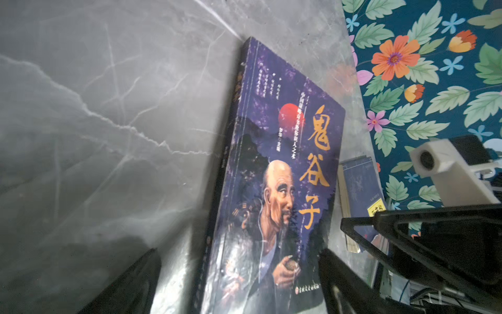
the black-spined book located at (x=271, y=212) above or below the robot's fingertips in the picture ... above
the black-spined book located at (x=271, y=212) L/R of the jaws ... right
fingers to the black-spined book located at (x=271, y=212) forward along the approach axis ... 0.050 metres
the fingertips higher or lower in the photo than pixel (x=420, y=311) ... higher
